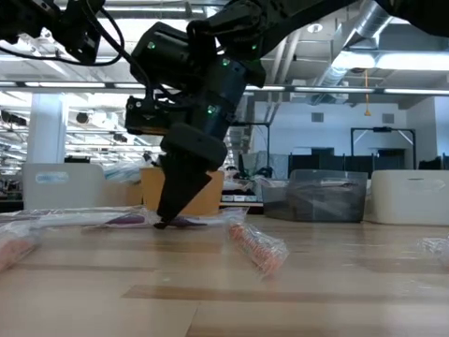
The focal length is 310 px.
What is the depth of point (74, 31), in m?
0.360
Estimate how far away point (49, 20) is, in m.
0.368
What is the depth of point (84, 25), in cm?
35.7
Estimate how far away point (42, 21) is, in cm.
35.9
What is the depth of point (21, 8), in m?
0.338
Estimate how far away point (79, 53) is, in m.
0.393
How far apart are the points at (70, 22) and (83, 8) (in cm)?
2.4
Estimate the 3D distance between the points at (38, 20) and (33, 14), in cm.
0.7
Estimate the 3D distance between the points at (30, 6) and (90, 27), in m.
0.086
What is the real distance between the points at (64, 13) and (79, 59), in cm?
5.5
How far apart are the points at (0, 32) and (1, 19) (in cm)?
2.8
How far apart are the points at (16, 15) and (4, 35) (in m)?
0.044
